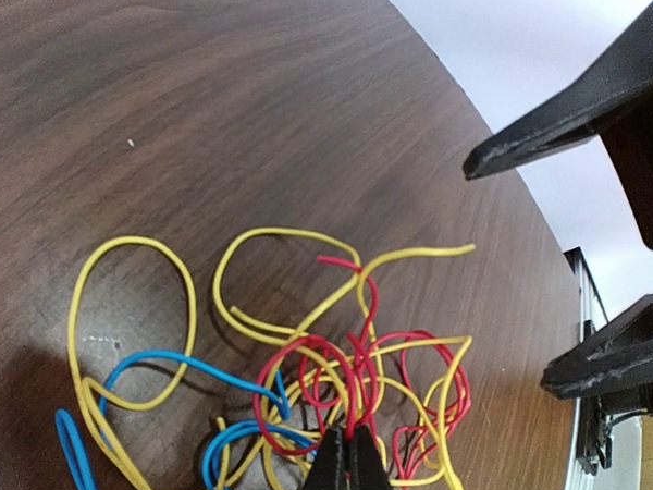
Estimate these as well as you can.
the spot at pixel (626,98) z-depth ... 6.6 cm.
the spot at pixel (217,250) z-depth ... 12.7 cm.
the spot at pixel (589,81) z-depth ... 6.8 cm.
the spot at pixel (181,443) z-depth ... 9.5 cm.
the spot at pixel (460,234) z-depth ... 24.1 cm.
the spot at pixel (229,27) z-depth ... 17.1 cm.
